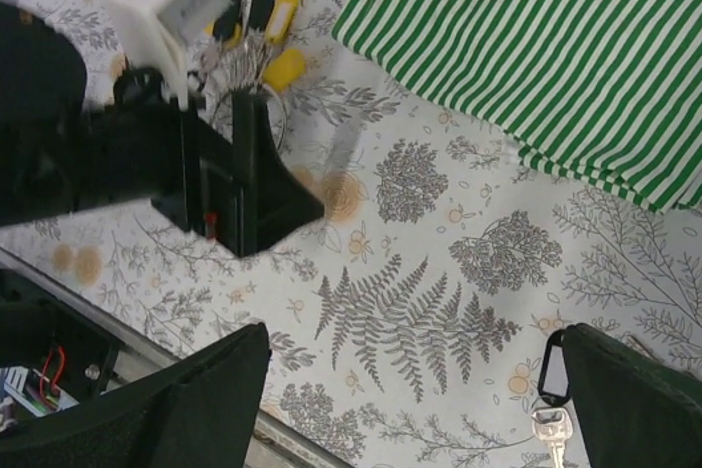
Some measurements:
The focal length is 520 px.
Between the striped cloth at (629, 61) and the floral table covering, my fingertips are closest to the floral table covering.
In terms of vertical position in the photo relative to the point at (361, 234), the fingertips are further down.
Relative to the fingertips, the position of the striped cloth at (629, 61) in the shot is higher.
